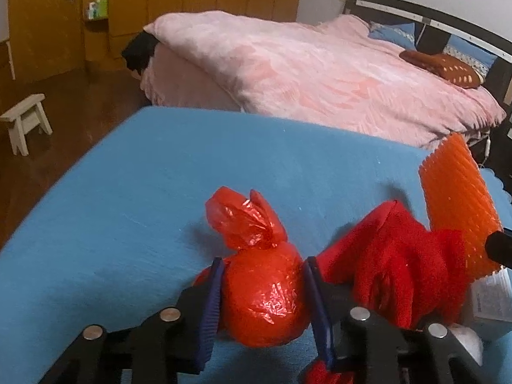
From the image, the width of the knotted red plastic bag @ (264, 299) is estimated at 4 centimetres.
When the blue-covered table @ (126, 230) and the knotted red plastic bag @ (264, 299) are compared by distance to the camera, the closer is the knotted red plastic bag.
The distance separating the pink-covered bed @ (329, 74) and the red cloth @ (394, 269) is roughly 48 centimetres.
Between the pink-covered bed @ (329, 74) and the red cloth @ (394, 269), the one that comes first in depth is the red cloth.
